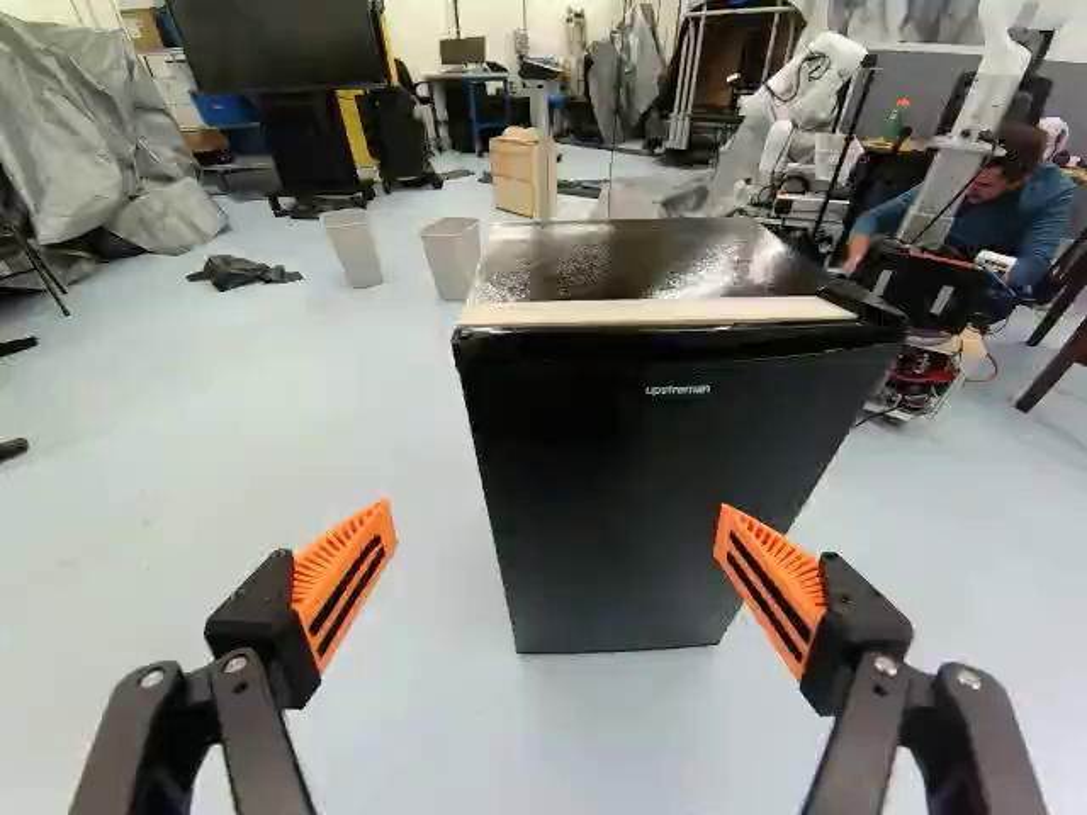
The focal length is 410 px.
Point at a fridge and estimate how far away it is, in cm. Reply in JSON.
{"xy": [637, 258], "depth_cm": 57.3}
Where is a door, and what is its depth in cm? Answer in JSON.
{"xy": [654, 491], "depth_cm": 55.9}
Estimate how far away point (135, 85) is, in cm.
256.3
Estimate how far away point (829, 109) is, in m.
1.975
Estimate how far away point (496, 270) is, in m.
0.545
